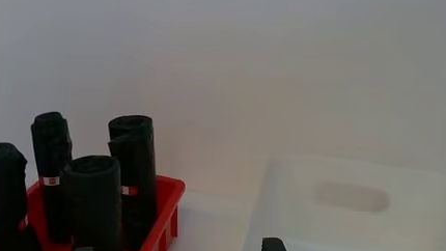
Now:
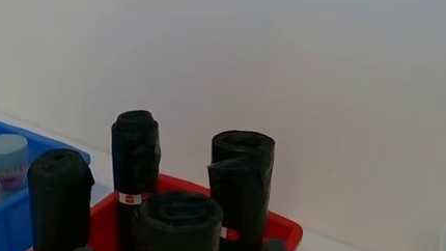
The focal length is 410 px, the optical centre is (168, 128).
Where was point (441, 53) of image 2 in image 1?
[256, 48]
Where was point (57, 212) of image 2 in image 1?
[3, 186]
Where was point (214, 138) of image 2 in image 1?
[109, 123]
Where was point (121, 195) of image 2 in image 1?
[45, 179]
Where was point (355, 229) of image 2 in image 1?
[226, 183]
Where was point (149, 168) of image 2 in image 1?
[64, 154]
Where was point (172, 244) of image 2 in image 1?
[89, 186]
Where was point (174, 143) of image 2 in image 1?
[81, 142]
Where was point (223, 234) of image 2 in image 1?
[126, 192]
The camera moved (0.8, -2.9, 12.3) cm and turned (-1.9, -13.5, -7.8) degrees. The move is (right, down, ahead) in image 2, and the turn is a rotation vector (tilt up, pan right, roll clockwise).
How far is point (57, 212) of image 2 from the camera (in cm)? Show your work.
Match in image 1: (3, 186)
Lens distortion: small
With the camera's turn undone = (3, 186) rotated by (1.9, 13.5, 7.8) degrees = (102, 154)
Disparity in y = 154 - 212 = -58 px
Pixels from centre = 154 - 128 = 26 px
Depth = (focal length × move down - pixels from centre × move ahead) / disparity = (410 × (-2.9) - 26 × 12.3) / (-58) = (-1189 - 319.8) / (-58) = -1508.8 / (-58) = 26.0 cm
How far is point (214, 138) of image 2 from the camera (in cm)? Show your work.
Match in image 1: (109, 123)
Lens distortion: small
With the camera's turn undone = (109, 123) rotated by (1.9, 13.5, 7.8) degrees = (208, 108)
Disparity in y = 108 - 138 = -30 px
Pixels from centre = 108 - 128 = -20 px
Depth = (focal length × move down - pixels from centre × move ahead) / disparity = (410 × (-2.9) - (-20) × 12.3) / (-30) = (-1189 - (-246)) / (-30) = -943 / (-30) = 31.4 cm
